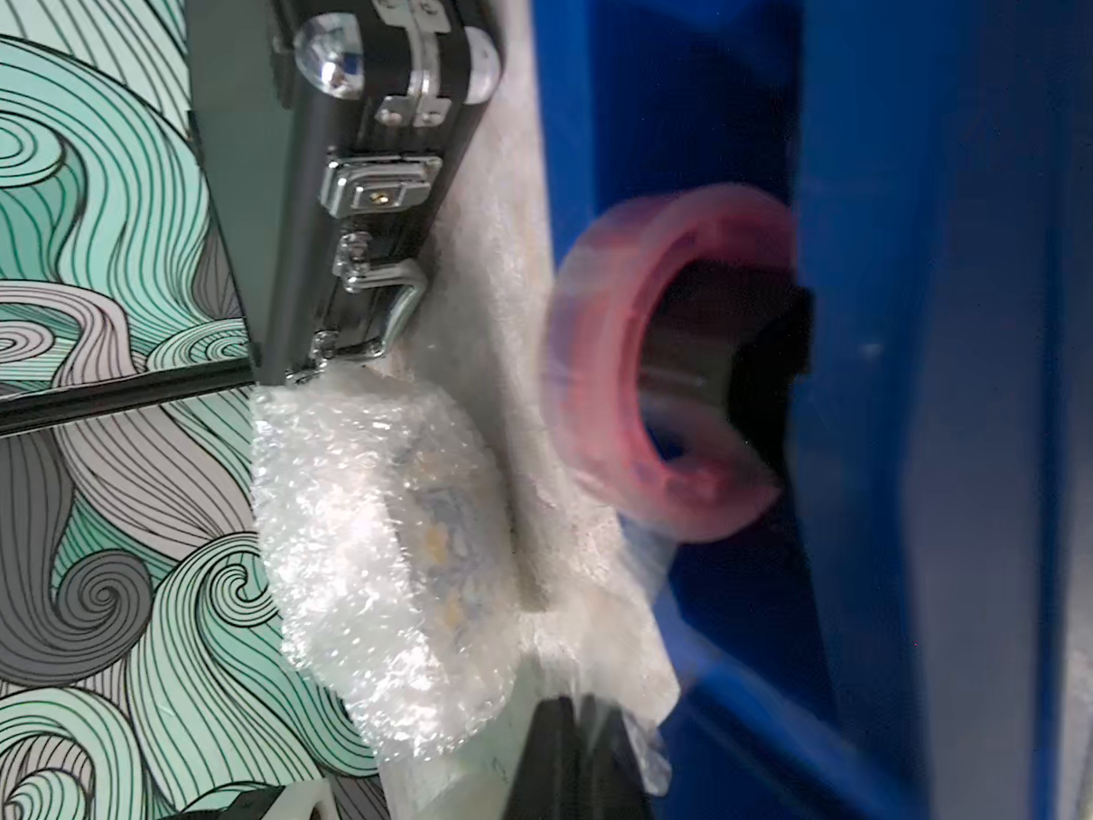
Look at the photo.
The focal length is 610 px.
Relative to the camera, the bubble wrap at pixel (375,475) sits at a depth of 0.22 m.
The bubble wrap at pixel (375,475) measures 0.10 m across.
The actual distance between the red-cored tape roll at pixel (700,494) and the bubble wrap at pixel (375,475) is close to 0.17 m.
